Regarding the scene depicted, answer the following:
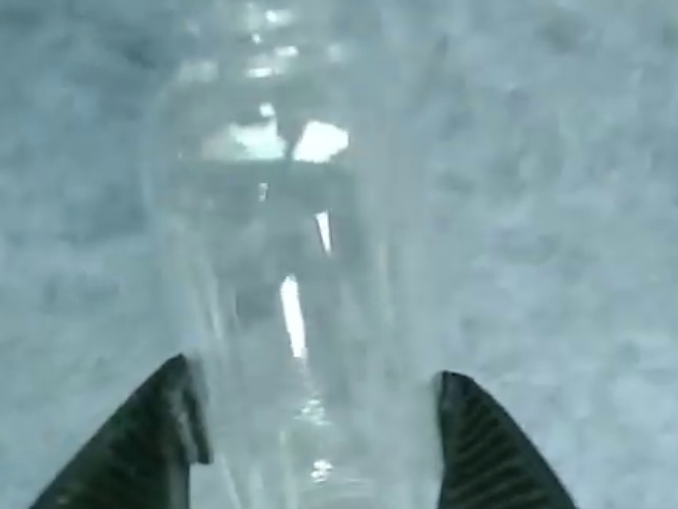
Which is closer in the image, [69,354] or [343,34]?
[343,34]

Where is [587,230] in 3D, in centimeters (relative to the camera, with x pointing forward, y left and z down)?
(14.5, -5.1, -0.5)

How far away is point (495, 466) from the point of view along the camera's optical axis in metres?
0.10

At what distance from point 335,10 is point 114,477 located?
8.9 cm

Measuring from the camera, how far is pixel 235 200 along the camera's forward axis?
0.448 ft

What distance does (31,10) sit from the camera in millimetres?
131

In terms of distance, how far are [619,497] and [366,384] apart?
7.2 cm

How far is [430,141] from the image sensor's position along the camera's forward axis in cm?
13.9

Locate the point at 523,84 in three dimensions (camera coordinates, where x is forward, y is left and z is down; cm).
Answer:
(13.5, -3.5, -3.3)

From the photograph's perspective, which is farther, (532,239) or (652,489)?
(652,489)

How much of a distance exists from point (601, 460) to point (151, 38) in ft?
0.45

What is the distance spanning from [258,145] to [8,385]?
82 mm

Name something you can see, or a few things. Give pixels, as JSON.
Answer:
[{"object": "clear bottle", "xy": [280, 196]}]

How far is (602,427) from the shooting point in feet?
0.53

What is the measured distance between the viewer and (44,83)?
13.5 centimetres

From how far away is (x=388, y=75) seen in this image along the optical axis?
13.4 centimetres

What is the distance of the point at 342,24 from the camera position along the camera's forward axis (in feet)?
0.43
